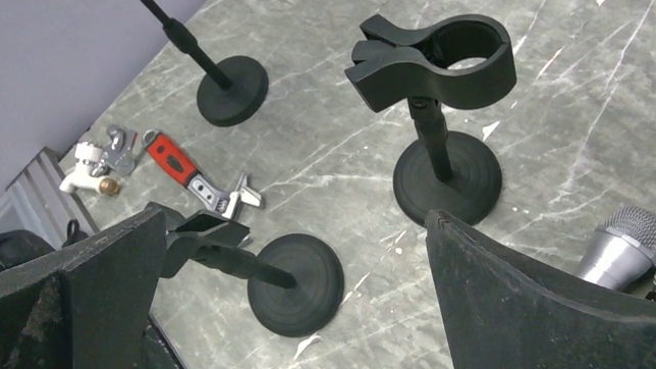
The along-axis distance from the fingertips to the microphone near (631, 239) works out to 10 cm.
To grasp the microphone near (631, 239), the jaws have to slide right.
